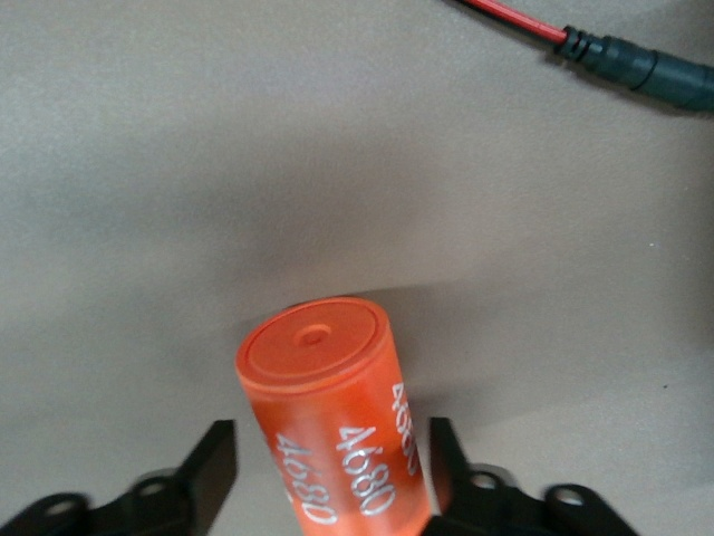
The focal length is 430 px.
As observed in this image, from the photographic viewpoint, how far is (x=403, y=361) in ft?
0.51

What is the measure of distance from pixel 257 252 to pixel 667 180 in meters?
0.13

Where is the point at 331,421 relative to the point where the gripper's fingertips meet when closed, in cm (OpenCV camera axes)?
(0.3, -2.4, -5.4)

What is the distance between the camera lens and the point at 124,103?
4.75 inches

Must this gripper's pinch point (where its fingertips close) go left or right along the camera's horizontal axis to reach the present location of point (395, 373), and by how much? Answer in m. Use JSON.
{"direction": "right", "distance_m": 0.020}

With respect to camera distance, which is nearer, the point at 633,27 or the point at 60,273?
the point at 633,27

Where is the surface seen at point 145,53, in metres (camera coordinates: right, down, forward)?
(-0.058, -0.059, 0.115)

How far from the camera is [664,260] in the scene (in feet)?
0.46

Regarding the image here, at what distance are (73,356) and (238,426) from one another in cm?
6.5

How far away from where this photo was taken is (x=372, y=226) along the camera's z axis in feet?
0.45

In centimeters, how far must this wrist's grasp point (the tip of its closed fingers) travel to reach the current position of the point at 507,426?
6.8

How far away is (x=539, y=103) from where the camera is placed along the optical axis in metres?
0.12

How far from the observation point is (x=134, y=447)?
17.3cm

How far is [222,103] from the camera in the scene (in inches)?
4.75

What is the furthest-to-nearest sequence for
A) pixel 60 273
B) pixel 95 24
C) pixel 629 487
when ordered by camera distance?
pixel 629 487
pixel 60 273
pixel 95 24

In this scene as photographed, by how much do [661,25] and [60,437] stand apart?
0.24m

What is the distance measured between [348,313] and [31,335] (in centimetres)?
11.5

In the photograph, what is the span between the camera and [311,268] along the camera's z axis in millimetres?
142

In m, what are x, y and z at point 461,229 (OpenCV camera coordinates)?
(0.032, -0.014, 0.136)

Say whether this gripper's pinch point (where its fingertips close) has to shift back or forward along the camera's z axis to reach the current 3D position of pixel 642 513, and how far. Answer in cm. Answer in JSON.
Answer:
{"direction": "forward", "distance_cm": 2.5}

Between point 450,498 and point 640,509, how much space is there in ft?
0.43

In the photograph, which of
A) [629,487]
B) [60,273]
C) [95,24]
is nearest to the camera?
[95,24]

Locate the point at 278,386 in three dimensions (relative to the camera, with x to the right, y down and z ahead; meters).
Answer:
(-0.021, 0.029, 0.110)

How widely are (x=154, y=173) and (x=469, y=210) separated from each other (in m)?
0.10

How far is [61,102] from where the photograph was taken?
4.74 inches

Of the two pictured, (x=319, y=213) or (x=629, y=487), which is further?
(x=629, y=487)
